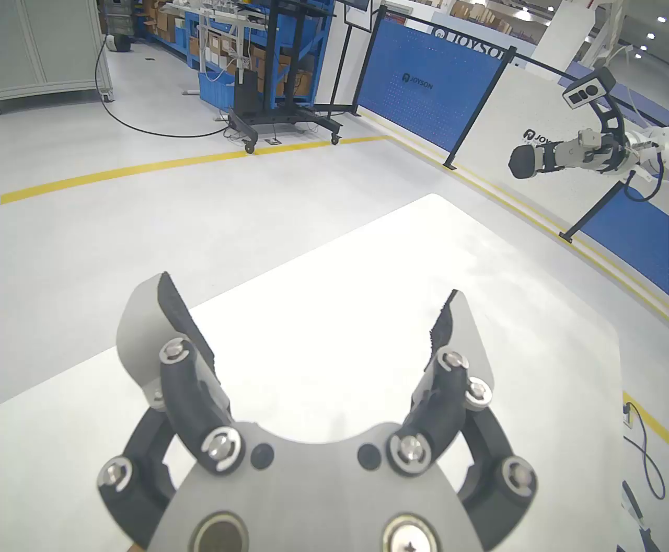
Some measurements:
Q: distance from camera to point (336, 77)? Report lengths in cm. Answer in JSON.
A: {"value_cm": 278.8}
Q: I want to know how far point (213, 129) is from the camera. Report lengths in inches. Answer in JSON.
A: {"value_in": 82.2}
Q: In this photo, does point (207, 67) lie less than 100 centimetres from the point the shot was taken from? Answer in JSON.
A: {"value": false}
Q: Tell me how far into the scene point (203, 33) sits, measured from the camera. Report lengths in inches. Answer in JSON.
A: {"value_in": 90.5}
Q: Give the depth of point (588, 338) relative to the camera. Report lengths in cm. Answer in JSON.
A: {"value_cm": 50.2}
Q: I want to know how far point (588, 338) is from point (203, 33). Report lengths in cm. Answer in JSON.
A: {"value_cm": 358.9}
